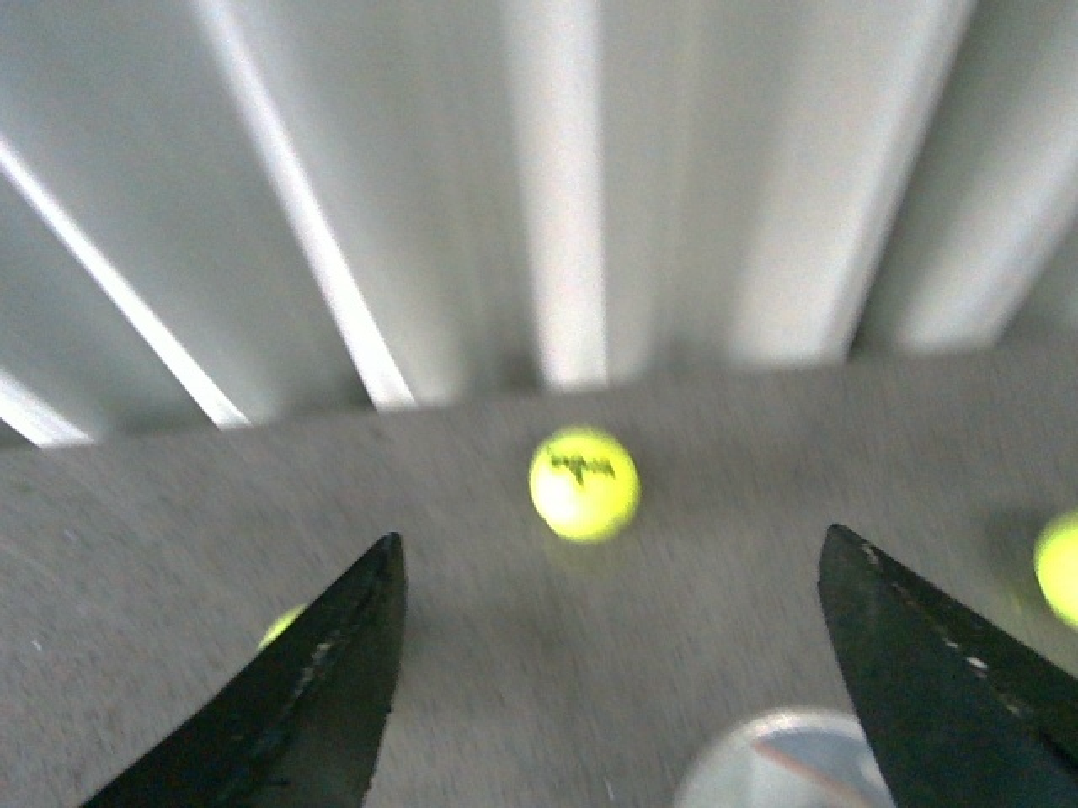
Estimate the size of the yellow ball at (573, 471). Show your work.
Real span: about 8.1 cm
Edges: (546, 439), (621, 527)
Apparent span = sqrt((621 - 546)^2 + (527 - 439)^2) = 116 px
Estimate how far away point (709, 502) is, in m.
0.47
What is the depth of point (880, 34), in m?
0.32
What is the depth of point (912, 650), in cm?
7.7
